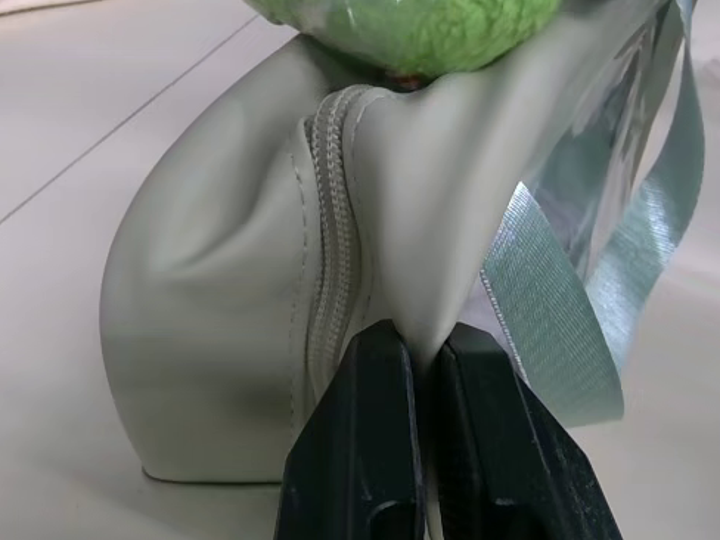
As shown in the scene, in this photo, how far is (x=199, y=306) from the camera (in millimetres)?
116

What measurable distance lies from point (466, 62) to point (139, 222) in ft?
0.234

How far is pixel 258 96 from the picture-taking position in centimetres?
12.4

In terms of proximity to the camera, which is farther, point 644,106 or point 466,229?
point 644,106

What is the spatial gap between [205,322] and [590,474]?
0.259 ft

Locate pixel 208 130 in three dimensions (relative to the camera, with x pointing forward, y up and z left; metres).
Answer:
(0.122, 0.029, 0.031)

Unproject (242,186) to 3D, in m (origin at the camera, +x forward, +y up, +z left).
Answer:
(0.117, 0.016, 0.023)

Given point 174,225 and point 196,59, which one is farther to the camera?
point 196,59

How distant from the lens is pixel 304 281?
11.1 centimetres

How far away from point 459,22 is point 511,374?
6.6 centimetres

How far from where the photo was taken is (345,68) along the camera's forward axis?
0.124m

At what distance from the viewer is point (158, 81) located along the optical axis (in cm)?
38.6

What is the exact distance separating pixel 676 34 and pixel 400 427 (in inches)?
6.27

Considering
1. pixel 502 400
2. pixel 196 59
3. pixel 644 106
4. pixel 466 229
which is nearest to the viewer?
pixel 502 400

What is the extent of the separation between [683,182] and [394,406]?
6.82 inches

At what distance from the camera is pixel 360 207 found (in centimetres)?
10.4

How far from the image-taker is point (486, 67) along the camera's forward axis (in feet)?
0.367

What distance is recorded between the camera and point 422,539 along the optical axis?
61mm

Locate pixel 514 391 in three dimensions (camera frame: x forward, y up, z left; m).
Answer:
(0.071, -0.015, -0.019)

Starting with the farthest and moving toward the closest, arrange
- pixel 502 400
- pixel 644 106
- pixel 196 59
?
1. pixel 196 59
2. pixel 644 106
3. pixel 502 400

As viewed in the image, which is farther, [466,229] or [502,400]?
[466,229]

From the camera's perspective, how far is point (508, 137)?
102mm
